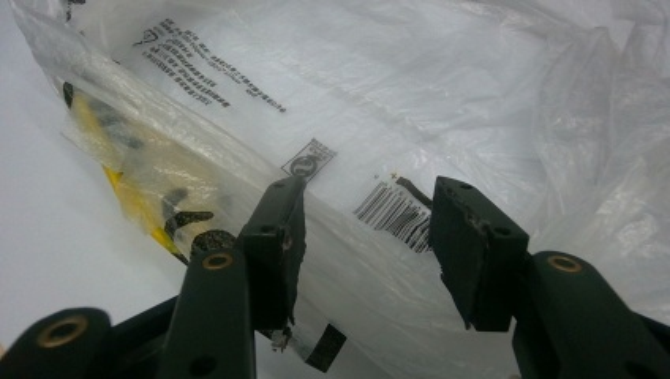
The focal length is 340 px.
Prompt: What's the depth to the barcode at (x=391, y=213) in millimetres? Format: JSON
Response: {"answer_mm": 135}

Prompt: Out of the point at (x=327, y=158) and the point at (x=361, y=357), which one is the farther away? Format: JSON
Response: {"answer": "point at (x=327, y=158)"}

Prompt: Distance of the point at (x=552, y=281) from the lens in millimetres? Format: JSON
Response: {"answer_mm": 63}

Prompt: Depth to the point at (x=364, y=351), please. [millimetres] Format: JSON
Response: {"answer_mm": 97}

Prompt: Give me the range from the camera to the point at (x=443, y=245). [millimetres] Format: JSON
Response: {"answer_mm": 93}

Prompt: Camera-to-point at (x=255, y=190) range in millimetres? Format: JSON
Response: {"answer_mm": 121}

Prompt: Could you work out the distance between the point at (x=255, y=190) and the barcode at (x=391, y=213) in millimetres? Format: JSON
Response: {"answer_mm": 53}

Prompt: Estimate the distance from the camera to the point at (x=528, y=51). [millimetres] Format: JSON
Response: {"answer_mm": 202}

